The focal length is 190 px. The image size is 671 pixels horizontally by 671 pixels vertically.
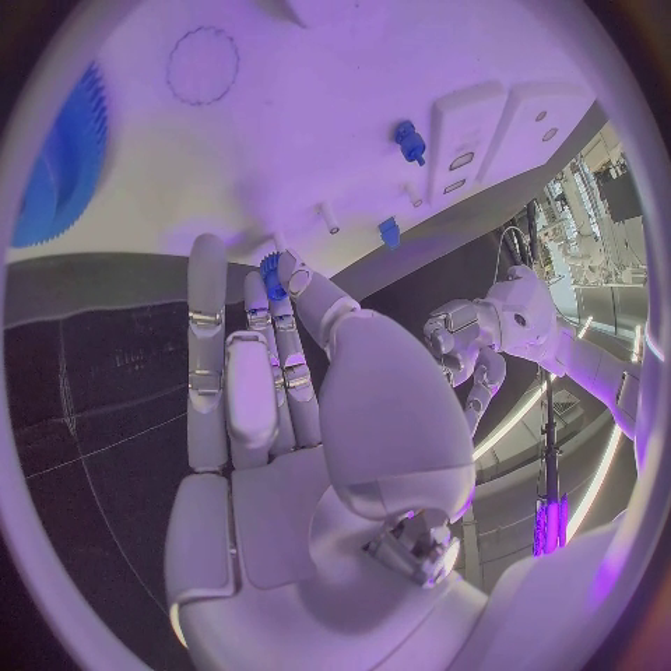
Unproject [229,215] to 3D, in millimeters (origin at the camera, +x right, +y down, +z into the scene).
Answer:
(-59, -57, 96)

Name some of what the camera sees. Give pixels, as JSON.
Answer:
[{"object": "large blue ridged gear", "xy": [62, 155]}]

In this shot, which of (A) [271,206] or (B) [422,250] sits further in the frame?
(B) [422,250]

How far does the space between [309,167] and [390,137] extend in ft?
0.167

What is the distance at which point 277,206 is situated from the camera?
10.9cm

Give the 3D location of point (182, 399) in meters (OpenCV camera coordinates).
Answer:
(-0.498, 0.175, 0.513)

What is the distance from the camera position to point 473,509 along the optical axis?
1825 millimetres

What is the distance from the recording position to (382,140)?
3.38 inches

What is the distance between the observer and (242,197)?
8.8cm

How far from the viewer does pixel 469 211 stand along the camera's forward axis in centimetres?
24.3

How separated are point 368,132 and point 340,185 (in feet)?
0.126

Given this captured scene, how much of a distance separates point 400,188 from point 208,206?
0.483 feet

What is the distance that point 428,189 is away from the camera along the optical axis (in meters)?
0.147

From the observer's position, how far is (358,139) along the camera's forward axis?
8.1cm

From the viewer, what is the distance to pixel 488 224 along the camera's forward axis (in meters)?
0.373

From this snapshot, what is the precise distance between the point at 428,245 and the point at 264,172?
393 mm

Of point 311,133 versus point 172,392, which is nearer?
point 311,133

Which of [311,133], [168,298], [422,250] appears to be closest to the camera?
[311,133]
